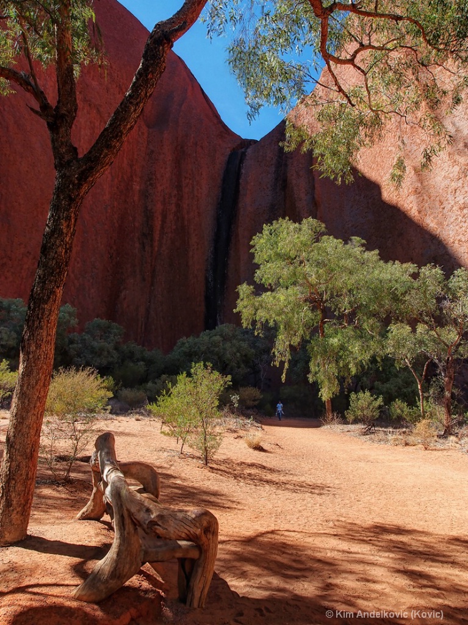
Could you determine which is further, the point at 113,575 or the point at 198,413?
the point at 198,413

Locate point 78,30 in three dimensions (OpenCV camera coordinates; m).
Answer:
(-2.08, -3.78, 5.61)

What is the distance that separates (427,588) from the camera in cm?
306

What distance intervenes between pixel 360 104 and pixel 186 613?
7.83 meters

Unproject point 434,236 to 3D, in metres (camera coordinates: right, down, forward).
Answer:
(9.73, -3.69, 20.38)

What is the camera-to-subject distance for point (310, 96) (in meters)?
7.29

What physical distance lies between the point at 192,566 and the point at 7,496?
1.45 metres

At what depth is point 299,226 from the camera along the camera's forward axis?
646 inches

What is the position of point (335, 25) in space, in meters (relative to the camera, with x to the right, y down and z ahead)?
(1.64, -4.66, 6.80)

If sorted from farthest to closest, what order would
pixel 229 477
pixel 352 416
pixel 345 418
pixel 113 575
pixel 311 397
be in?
pixel 311 397, pixel 345 418, pixel 352 416, pixel 229 477, pixel 113 575

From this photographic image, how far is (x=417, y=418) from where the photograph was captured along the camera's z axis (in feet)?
48.2

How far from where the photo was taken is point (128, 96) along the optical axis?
3604mm

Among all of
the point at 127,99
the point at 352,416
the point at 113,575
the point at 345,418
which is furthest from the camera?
the point at 345,418

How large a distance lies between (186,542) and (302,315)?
13420 mm

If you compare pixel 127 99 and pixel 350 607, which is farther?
pixel 127 99

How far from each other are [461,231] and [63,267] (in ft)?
65.7

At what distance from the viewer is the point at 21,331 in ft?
55.5

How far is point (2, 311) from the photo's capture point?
56.9ft

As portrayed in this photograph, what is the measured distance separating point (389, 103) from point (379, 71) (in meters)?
0.55

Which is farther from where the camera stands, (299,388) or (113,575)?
(299,388)

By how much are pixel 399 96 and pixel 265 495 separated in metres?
6.70

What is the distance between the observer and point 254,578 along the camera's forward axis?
3062 millimetres

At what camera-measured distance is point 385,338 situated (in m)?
14.6
